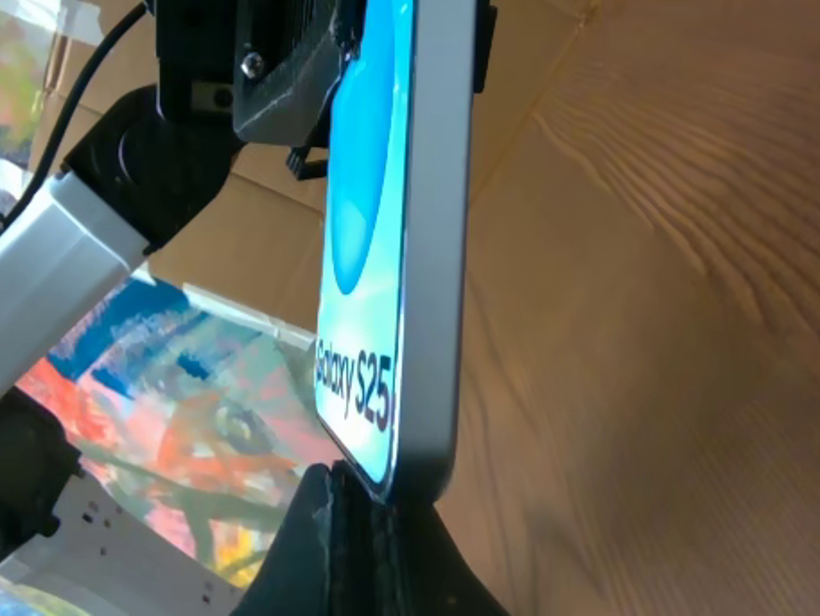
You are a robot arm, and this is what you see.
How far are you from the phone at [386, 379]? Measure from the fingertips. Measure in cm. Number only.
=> 3.4
